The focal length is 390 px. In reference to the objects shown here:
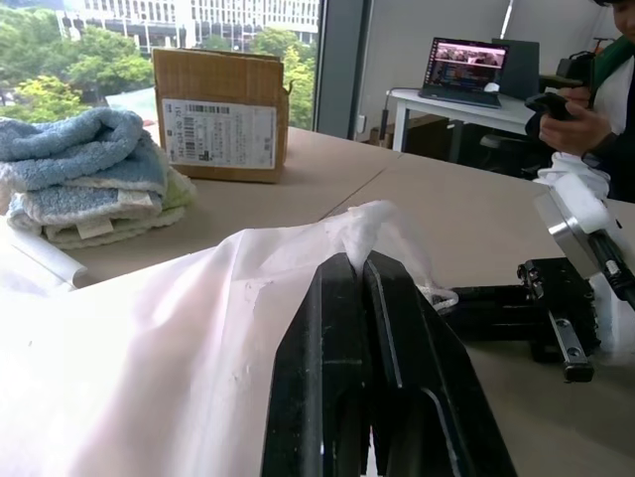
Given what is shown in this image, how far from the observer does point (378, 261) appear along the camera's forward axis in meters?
0.086

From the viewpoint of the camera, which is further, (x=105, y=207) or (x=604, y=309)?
(x=105, y=207)

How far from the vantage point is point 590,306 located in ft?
0.627

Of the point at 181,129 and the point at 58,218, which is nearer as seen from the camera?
the point at 58,218

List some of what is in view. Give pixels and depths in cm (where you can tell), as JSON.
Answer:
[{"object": "person", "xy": [607, 93], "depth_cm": 95.1}, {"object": "laptop", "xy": [467, 68]}]

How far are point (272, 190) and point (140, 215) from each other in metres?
0.172

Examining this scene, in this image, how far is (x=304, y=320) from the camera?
0.227 feet

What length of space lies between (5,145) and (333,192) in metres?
0.315

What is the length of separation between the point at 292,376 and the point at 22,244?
12.17 inches

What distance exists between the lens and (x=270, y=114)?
1.418ft

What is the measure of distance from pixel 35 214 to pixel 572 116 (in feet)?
3.274

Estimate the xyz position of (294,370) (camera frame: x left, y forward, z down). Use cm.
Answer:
(0.4, 6.1, 2.0)

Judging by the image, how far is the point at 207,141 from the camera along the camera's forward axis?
441 millimetres

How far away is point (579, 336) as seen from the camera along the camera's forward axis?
0.190 metres

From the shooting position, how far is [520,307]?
217 millimetres

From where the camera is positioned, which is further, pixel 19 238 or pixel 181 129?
pixel 181 129

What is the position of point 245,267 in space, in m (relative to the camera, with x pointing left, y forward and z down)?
(0.023, 0.126, 0.009)

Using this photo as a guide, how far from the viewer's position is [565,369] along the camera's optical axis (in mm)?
177
